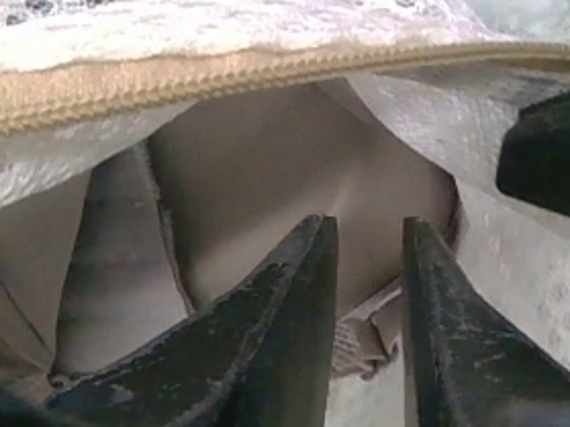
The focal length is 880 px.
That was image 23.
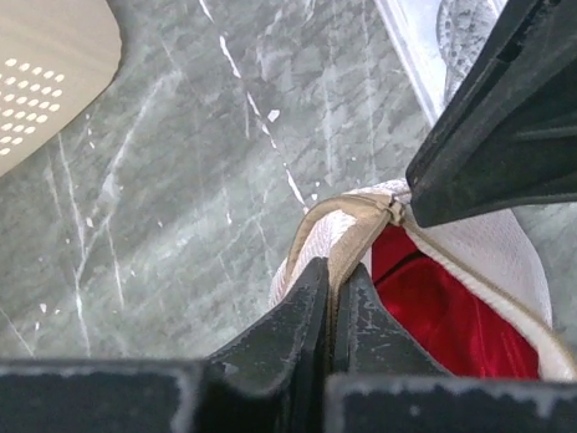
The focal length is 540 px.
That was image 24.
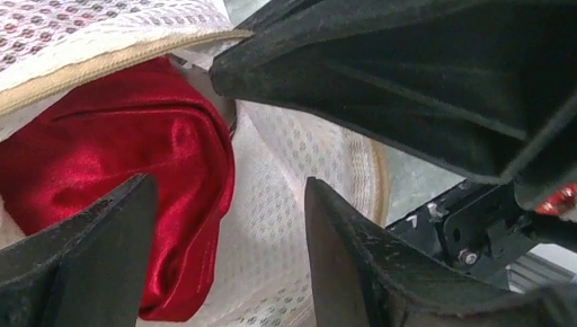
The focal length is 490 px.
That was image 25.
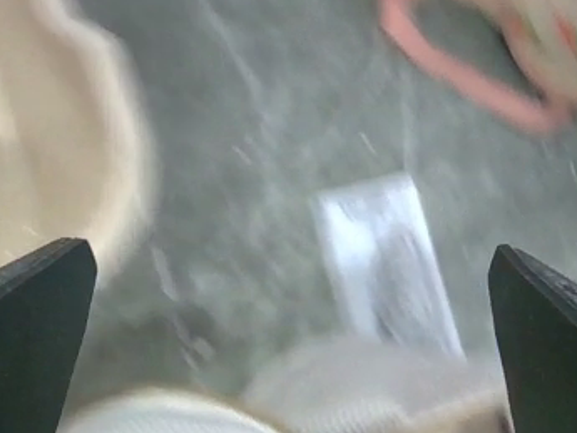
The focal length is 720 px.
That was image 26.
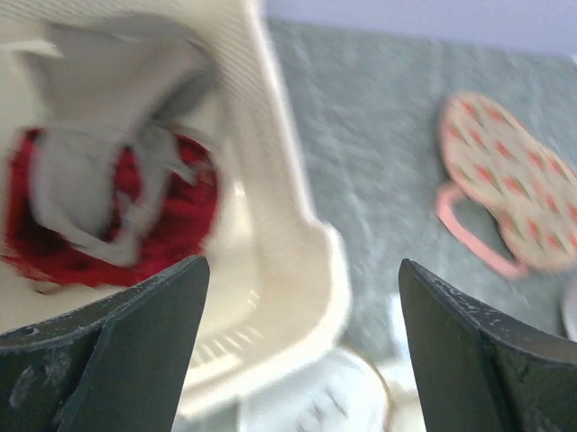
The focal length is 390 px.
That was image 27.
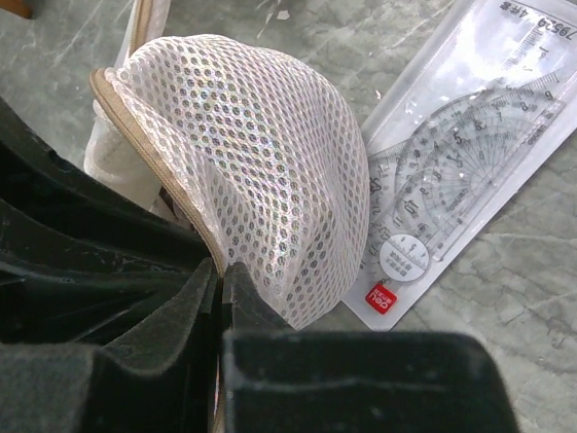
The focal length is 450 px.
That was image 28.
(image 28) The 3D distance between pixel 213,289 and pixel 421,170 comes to 15.6cm.
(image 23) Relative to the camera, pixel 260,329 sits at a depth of 9.6cm.
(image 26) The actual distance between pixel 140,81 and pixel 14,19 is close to 13.9cm.
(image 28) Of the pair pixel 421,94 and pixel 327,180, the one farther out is pixel 421,94.
